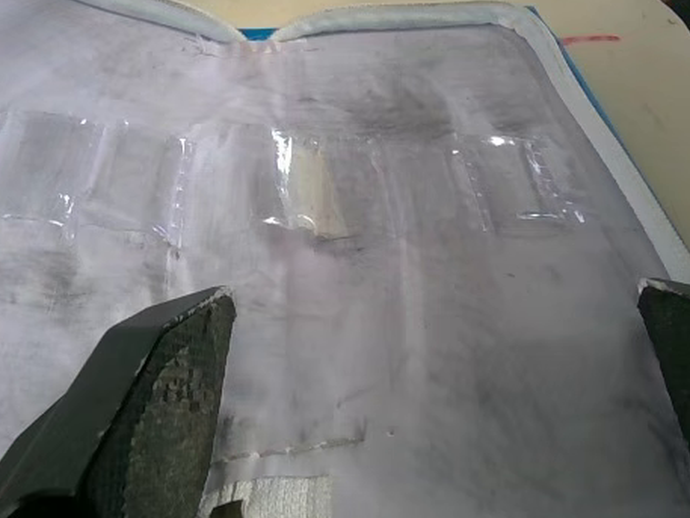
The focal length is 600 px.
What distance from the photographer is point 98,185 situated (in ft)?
0.379

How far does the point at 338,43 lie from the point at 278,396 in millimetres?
99

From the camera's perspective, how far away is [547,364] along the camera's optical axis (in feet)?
0.311

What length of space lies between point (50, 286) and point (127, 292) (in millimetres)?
12

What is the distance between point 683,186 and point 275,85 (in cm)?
9.6

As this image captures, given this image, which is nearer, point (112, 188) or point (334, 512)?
point (334, 512)

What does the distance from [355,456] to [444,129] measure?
76mm

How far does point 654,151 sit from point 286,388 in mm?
100

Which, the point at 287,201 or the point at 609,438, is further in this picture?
the point at 287,201

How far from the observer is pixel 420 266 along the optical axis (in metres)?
0.108

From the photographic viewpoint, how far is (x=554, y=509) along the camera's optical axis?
80 millimetres

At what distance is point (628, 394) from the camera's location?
0.091 metres

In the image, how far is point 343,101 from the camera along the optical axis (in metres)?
0.138

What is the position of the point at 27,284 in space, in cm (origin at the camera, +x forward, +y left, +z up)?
(10.2, 5.3, -0.4)

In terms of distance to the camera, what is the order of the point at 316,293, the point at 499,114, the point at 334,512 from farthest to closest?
the point at 499,114 > the point at 316,293 > the point at 334,512

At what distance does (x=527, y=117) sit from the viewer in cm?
13.4

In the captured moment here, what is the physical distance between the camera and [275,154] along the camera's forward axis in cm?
12.4

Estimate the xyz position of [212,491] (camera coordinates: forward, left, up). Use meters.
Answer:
(0.085, 0.019, -0.033)

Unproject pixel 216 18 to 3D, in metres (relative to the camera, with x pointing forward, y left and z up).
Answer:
(0.161, 0.035, 0.065)

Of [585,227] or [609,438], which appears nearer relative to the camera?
[609,438]

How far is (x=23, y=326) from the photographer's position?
0.318 ft

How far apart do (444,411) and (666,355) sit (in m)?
0.035

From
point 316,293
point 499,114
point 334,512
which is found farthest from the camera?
point 499,114
